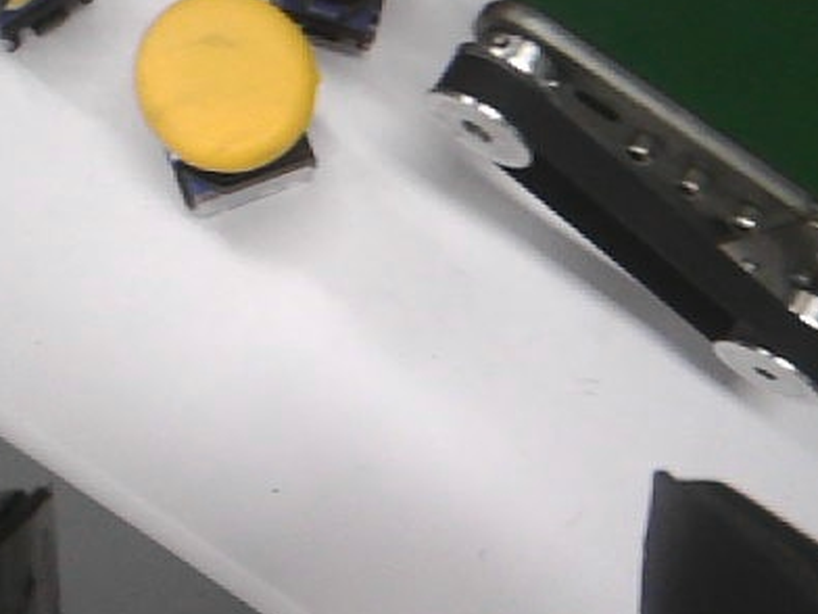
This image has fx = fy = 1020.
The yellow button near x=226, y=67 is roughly 3.7 centimetres across.
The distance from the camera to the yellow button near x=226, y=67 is 21.3 centimetres.
